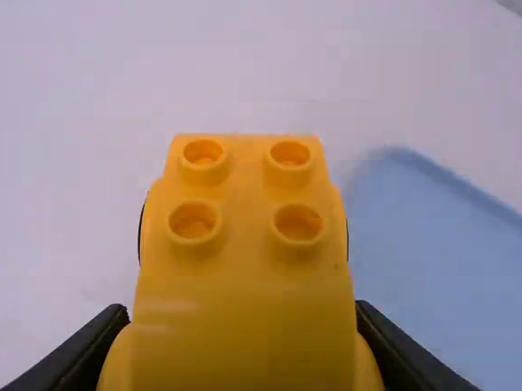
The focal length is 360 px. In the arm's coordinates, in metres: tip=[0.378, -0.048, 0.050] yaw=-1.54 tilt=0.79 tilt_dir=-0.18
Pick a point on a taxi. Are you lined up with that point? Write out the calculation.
Taxi: at (243, 271)
Where the gripper would land if lowered vertically: (242, 323)
Offset right in the image ≈ -0.007 m
Offset up in the image ≈ 0.010 m
Image right, in the arm's axes = (cos(yaw), sin(yaw)) = (cos(-1.54), sin(-1.54)) = (0.031, -1.000)
Image up, in the arm's axes = (-sin(yaw), cos(yaw)) = (1.000, 0.031)
Move = offset right × image right + offset up × image up = -0.007 × (0.031, -1.000) + 0.010 × (1.000, 0.031) = (0.010, 0.007) m
Target = tip + move = (0.378, -0.048) + (0.010, 0.007) = (0.388, -0.041) m
Distance to move = √(0.010² + 0.007²) = 0.012 m
Lined up (within 0.02 m)? 0.012 < 0.02, so yes
